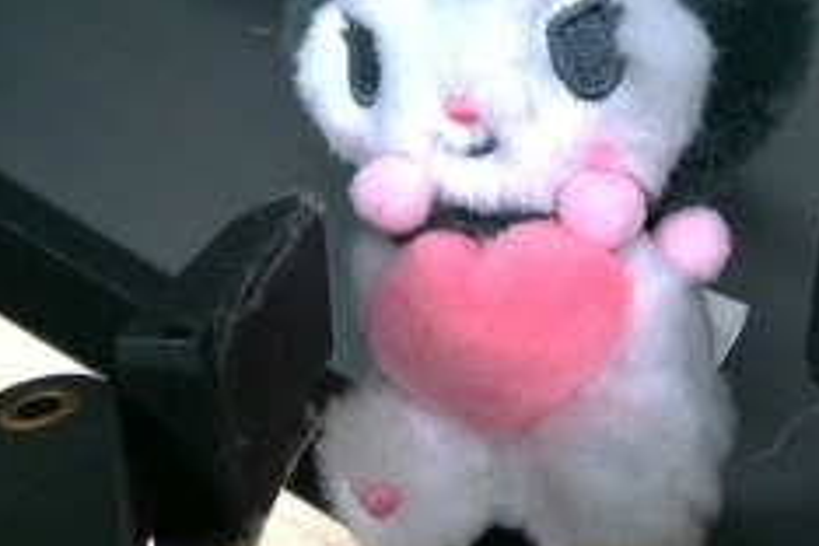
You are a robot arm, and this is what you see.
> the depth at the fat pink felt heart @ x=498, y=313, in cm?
The fat pink felt heart @ x=498, y=313 sits about 8.7cm away.
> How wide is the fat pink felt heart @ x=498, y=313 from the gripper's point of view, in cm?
Something like 2.7cm.
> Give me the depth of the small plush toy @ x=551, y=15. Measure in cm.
Approximately 8.9cm.
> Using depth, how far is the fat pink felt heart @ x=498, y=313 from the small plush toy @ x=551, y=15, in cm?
Roughly 3.5cm in a straight line.
